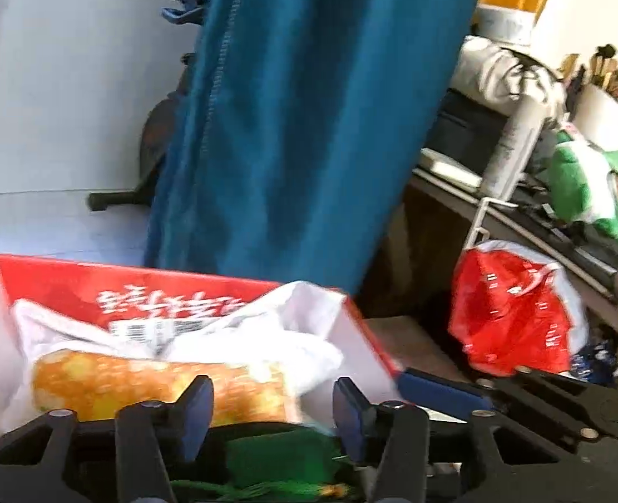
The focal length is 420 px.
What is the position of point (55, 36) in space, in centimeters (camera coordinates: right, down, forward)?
(-103.7, -94.7, 135.7)

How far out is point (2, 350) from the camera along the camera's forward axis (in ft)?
0.781

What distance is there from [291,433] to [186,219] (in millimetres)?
298

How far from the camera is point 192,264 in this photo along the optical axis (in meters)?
0.478

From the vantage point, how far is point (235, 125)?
16.41 inches

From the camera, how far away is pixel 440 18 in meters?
0.382

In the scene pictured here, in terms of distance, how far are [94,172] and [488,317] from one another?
74.79 inches

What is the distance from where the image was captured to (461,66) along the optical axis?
56.6cm

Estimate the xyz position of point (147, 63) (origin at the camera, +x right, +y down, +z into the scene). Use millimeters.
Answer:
(-716, -881, 1675)

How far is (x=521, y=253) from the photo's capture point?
17.18 inches

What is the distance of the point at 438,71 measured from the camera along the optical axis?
1.364 ft

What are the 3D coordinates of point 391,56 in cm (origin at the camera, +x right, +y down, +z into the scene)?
(8.9, -20.4, 39.6)

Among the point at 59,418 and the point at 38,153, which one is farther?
the point at 38,153

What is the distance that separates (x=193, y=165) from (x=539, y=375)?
0.366 meters

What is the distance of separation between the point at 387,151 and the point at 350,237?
0.119 metres

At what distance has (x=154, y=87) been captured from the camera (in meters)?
1.759

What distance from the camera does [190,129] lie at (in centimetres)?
38.9

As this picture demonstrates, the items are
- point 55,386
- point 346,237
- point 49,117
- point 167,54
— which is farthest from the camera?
point 167,54

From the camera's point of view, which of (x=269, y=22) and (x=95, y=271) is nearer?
(x=95, y=271)

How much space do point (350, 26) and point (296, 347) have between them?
0.313m

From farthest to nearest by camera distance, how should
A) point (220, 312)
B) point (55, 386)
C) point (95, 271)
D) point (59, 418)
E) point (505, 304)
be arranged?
point (505, 304) → point (220, 312) → point (95, 271) → point (55, 386) → point (59, 418)

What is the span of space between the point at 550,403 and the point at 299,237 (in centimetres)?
37.7
